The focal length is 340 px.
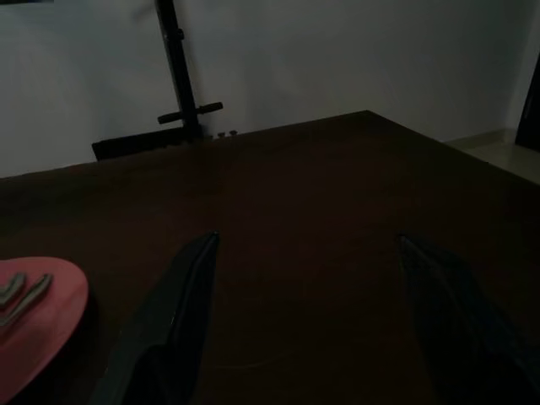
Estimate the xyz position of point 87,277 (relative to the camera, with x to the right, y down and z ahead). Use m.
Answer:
(-0.174, 0.077, 0.323)

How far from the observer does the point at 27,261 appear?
0.323m

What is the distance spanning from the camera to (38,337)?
9.80 inches

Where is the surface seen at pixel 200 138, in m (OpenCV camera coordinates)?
(-0.268, -0.219, 1.306)

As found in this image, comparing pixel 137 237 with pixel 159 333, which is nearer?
pixel 159 333

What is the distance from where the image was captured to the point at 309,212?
0.390 metres

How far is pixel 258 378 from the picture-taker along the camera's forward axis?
8.24 inches

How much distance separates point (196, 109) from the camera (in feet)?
4.088

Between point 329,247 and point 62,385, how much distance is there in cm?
22.8

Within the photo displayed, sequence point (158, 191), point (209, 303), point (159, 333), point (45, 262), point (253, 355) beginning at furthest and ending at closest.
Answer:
point (158, 191), point (45, 262), point (253, 355), point (209, 303), point (159, 333)

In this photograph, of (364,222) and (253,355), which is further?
(364,222)

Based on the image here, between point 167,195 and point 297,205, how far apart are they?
7.74 inches

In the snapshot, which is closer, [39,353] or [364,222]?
[39,353]

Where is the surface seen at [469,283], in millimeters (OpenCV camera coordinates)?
(45, 20, 77)

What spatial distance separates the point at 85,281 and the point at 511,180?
451mm

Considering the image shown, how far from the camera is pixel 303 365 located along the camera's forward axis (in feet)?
0.699

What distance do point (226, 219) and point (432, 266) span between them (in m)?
0.330

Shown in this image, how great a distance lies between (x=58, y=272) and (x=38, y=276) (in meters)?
0.018

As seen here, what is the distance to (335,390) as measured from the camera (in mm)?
195

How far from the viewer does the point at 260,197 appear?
0.440 metres

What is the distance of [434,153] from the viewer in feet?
1.600

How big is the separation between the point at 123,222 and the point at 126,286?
0.466 ft

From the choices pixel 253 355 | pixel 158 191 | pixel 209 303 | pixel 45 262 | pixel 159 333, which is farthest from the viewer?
pixel 158 191
